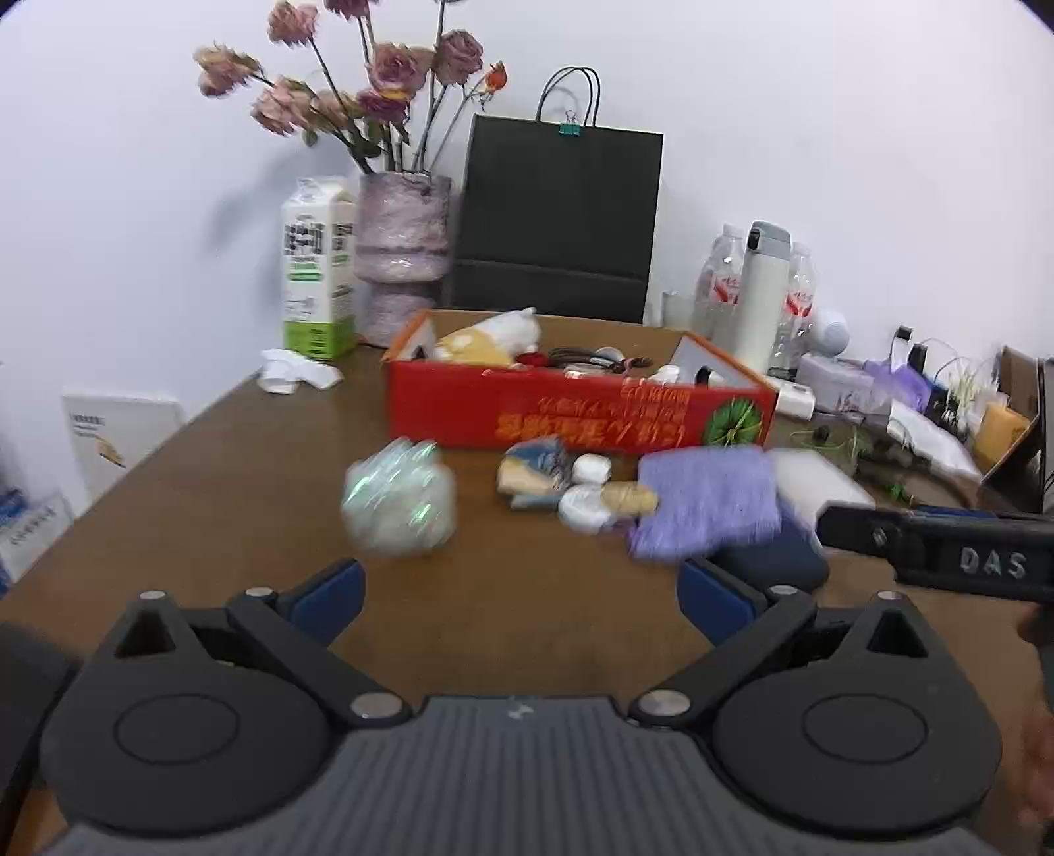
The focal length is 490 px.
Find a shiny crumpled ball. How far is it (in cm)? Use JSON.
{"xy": [399, 496], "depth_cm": 24.9}
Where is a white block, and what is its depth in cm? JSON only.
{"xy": [817, 477], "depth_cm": 31.5}
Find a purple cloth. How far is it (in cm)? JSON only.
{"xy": [705, 500], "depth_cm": 29.7}
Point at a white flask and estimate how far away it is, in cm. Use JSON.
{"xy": [760, 296], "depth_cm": 58.1}
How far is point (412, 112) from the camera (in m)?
0.503
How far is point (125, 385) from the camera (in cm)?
79.1
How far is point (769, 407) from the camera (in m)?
0.392
